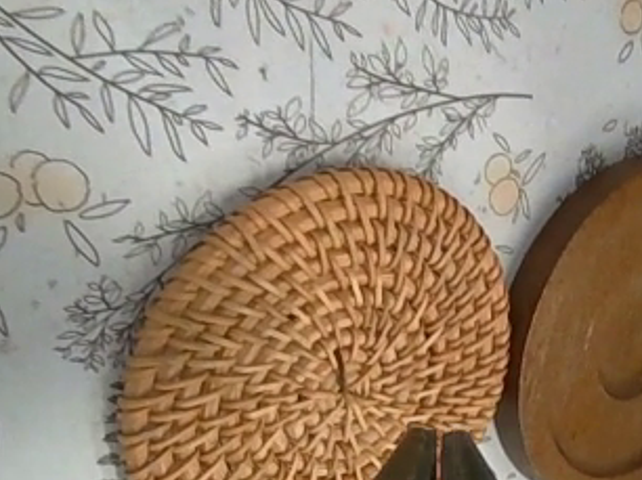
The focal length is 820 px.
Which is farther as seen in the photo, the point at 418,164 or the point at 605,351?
the point at 605,351

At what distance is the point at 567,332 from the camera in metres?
0.214

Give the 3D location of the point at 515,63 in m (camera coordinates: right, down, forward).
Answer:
(0.046, -0.042, 0.196)

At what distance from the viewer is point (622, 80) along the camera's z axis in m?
0.216

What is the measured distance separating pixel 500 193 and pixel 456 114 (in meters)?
0.025

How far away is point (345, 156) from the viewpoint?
0.178m

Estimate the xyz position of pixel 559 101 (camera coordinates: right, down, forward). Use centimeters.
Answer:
(6.0, -3.5, 20.6)

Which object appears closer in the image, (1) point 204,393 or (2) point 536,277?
(1) point 204,393

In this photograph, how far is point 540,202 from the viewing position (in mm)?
211

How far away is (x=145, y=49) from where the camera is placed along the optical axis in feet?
0.501

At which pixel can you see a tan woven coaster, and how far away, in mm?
[313, 369], 178 mm

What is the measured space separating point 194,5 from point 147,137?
0.081 feet

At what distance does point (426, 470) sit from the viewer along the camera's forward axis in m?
0.113

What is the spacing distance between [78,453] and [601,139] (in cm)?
15.1

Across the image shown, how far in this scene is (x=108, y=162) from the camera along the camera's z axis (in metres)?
0.153

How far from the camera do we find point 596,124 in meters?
0.215

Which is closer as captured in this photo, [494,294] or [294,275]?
[294,275]

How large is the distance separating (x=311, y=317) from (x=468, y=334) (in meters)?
0.045
